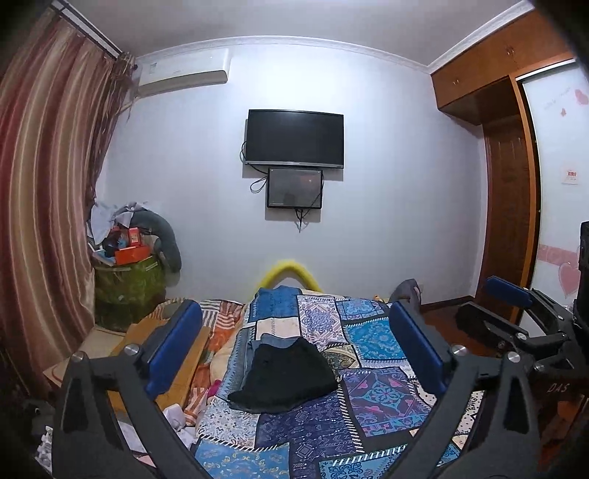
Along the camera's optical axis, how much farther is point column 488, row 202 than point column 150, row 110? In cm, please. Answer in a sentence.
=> The distance from the camera to point column 488, row 202 minus the distance to point column 150, row 110 comes out to 29 cm.
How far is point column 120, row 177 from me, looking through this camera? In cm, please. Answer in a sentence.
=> Along the camera's viewing axis, point column 120, row 177 is 150 cm out.
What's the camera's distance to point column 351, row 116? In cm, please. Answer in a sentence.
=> Point column 351, row 116 has a depth from the camera of 161 cm.
